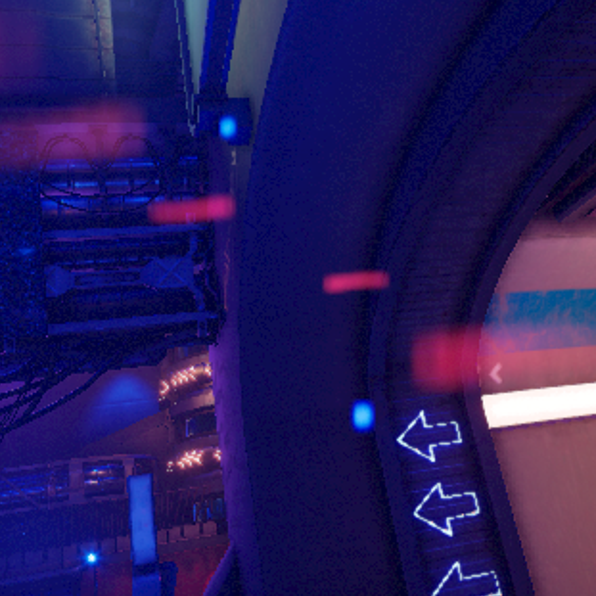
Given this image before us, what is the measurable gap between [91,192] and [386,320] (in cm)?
755

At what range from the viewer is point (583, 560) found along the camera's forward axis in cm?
1372

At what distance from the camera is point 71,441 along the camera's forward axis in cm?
4168

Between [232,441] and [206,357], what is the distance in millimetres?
23046

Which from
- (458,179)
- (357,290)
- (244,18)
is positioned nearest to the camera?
(244,18)

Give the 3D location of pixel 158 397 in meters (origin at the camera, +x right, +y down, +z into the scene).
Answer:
(-9.59, 6.63, 42.14)

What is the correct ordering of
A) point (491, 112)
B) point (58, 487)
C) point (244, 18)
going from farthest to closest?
point (58, 487)
point (244, 18)
point (491, 112)

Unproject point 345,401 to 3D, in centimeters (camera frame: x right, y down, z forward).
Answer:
(96, 209, 1289)

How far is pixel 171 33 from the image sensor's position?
16544mm

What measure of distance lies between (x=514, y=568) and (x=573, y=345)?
17.6 ft

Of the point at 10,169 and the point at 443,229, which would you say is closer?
the point at 443,229

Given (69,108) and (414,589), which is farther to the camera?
(69,108)

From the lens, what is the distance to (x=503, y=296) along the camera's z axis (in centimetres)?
1350

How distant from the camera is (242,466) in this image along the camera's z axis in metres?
12.8

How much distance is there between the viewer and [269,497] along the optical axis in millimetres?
12013

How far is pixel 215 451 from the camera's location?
34.6 m

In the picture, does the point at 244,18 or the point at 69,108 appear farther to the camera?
the point at 69,108

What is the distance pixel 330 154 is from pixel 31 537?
96.7ft

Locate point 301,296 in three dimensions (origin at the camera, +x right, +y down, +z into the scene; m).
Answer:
(0.05, -0.07, 11.98)

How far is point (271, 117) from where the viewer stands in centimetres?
872

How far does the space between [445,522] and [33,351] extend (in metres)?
9.15

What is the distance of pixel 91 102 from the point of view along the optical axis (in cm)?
1317

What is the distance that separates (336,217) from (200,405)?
2691cm
